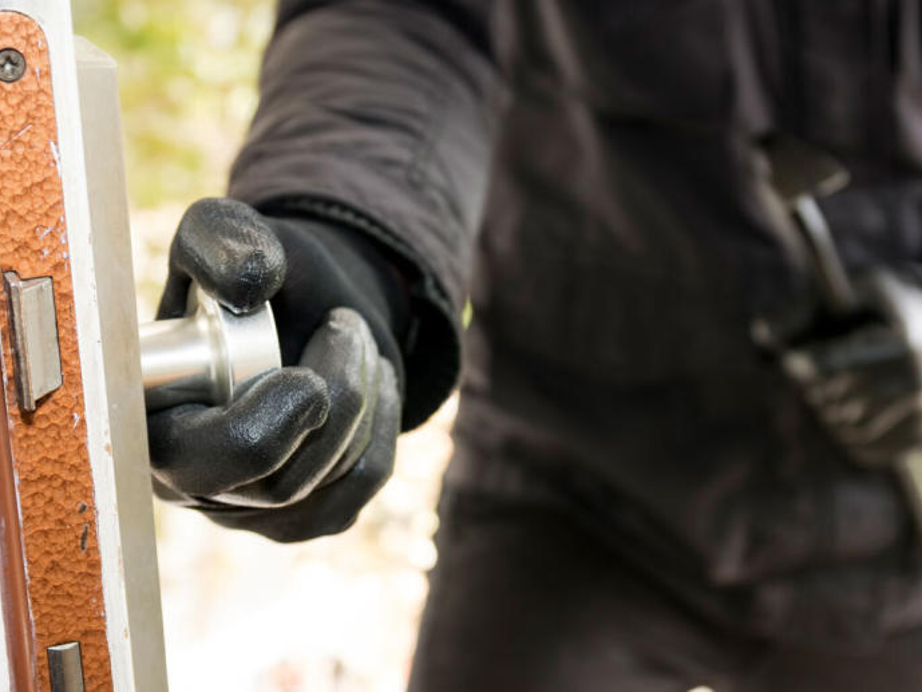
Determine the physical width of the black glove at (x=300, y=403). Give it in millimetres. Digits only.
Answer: 97
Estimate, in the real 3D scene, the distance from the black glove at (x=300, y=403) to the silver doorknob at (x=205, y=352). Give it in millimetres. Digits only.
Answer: 40
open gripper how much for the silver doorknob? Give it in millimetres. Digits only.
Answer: 52
